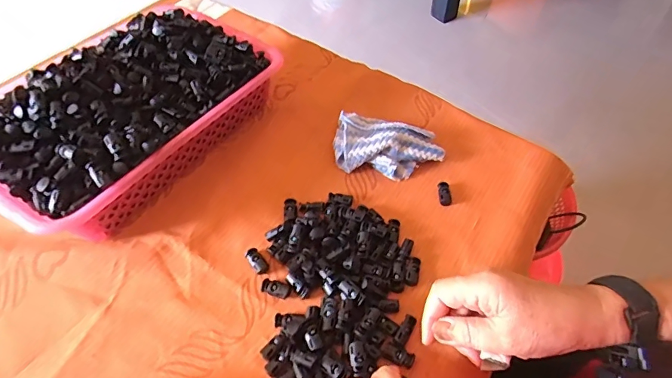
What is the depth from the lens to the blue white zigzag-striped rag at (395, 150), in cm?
51.3
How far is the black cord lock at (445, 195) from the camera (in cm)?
49.1
